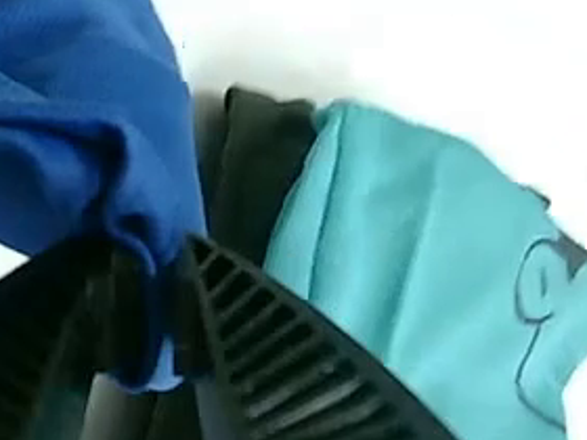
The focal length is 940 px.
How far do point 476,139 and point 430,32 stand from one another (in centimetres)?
4.5

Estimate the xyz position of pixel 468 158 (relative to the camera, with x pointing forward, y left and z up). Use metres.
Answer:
(0.291, -0.053, 0.019)

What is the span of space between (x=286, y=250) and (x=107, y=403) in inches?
2.76

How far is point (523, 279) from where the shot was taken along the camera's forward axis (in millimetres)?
302

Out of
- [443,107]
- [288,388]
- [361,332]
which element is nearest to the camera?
[288,388]

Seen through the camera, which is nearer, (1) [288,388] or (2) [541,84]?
(1) [288,388]

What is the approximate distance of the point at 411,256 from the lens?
0.892ft

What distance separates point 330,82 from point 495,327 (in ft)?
0.325

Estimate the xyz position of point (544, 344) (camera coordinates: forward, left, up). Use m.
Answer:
(0.312, -0.078, -0.038)

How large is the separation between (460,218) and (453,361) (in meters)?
0.041

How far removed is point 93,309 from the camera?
12.1cm

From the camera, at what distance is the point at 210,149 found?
0.298 metres

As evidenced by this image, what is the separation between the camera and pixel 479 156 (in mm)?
295

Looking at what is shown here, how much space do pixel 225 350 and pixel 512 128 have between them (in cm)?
29.4

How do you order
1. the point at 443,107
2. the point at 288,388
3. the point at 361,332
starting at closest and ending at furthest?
the point at 288,388 → the point at 361,332 → the point at 443,107

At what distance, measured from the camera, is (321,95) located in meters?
0.329

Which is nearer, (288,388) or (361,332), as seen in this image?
(288,388)

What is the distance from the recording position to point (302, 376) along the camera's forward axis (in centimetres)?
10.4

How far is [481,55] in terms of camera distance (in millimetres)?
376

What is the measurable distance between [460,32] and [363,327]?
0.519 ft

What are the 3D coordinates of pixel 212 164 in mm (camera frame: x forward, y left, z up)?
(295, 25, 17)

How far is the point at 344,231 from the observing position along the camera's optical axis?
26.1 cm

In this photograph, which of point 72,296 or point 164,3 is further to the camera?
point 164,3
